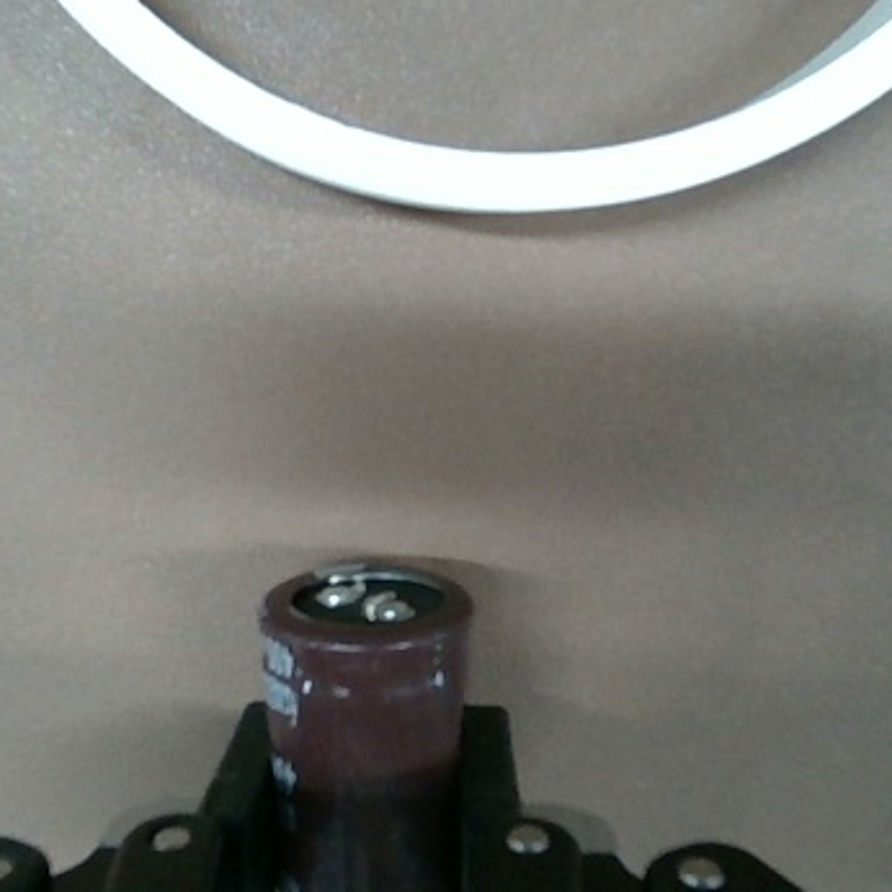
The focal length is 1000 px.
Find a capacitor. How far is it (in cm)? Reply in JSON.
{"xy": [367, 640], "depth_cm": 12.4}
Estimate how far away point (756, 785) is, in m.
0.17
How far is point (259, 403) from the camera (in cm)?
15.7
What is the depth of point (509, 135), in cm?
15.0
